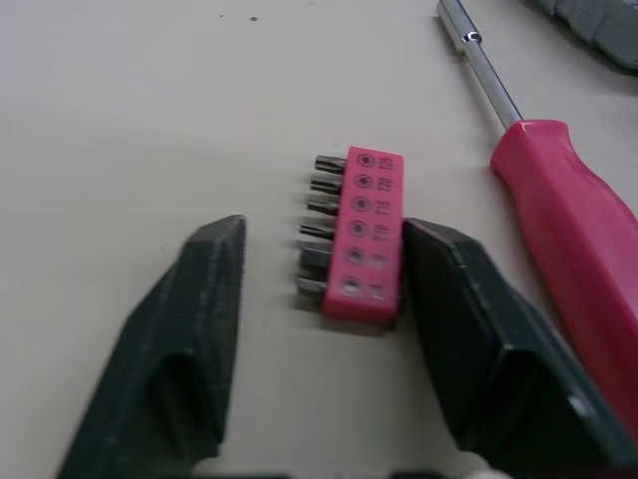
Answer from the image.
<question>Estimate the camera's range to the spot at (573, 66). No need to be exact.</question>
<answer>15 centimeters</answer>
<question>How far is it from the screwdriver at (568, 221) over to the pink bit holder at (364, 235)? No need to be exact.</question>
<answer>5 centimeters</answer>
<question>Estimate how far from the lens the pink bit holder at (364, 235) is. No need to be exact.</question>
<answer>10 centimeters</answer>
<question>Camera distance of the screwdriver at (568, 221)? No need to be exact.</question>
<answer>9 centimeters</answer>
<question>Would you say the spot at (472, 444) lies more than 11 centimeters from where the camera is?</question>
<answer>no</answer>
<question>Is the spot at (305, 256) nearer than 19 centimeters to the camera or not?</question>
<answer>yes</answer>
